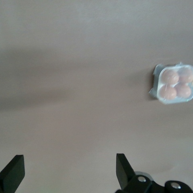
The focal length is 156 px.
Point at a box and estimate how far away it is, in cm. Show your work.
Pixel: (177, 84)
Endpoints: (171, 103), (178, 63)
Size in the image = sqrt((178 - 171)**2 + (103 - 63)**2) = 41 px
Actual size ~ 11.7 cm
Distance = focal length * actual size / size in the image = 156 * 11.7 / 41 = 44.5 cm
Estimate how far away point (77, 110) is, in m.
0.462
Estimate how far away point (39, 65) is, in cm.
39.5
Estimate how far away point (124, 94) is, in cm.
46.8
